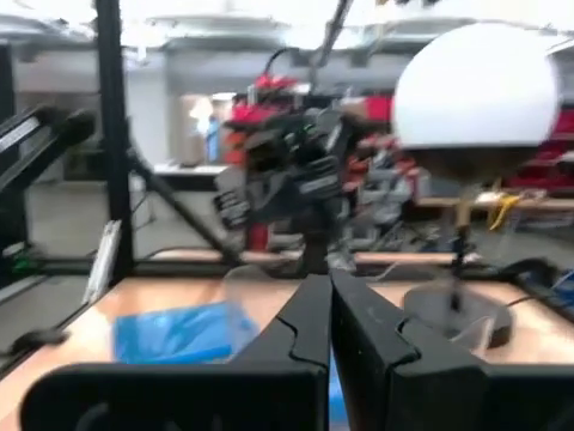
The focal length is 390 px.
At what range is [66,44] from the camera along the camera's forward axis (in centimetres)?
459.2

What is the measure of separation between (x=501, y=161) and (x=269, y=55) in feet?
15.336

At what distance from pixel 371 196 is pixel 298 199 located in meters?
1.835

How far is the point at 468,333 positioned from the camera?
486 millimetres

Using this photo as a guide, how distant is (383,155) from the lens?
2.212 metres

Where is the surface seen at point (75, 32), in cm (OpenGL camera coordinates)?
(-246.9, 213.3, -451.9)

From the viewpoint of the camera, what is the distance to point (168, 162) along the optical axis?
5.052 m

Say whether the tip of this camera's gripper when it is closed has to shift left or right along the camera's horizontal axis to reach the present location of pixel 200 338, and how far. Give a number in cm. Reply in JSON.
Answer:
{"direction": "left", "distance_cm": 12.0}

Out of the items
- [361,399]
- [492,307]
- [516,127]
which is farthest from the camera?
[492,307]

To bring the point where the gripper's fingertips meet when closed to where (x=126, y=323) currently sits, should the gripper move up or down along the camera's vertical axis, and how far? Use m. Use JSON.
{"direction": "down", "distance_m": 0.126}

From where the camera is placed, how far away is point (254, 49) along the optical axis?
4718mm

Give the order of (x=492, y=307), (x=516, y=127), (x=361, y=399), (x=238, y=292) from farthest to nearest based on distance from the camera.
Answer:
1. (x=238, y=292)
2. (x=492, y=307)
3. (x=516, y=127)
4. (x=361, y=399)

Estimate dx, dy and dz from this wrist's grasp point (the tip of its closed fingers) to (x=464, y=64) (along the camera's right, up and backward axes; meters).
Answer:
(0.201, 0.201, -0.351)

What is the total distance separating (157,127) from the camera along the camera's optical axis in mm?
5000

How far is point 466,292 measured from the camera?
59.0 centimetres

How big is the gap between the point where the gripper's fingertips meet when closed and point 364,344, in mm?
39

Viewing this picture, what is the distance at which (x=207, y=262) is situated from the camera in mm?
761

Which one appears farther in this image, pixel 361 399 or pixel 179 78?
pixel 179 78

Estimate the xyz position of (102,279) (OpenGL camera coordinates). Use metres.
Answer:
(-0.309, -0.107, -0.645)

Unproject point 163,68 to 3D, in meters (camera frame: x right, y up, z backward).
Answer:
(-1.557, 1.842, -4.867)

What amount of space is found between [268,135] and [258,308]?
266mm

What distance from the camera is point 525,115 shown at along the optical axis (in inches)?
17.19

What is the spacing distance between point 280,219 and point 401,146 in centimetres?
19.5

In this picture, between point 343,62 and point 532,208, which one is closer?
point 532,208

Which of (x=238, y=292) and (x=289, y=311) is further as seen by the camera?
(x=238, y=292)

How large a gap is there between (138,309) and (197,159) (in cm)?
460.1

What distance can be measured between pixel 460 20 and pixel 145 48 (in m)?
3.725
